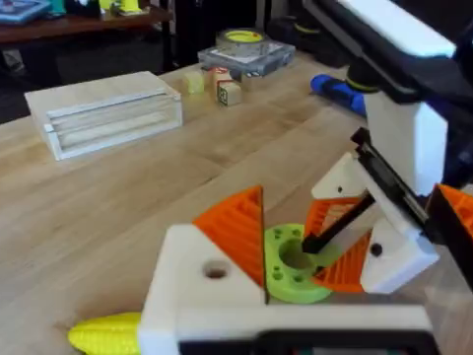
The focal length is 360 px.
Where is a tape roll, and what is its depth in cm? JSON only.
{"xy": [241, 42], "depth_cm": 72.7}
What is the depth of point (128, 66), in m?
2.91
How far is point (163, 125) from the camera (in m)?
0.54
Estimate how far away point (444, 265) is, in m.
0.38
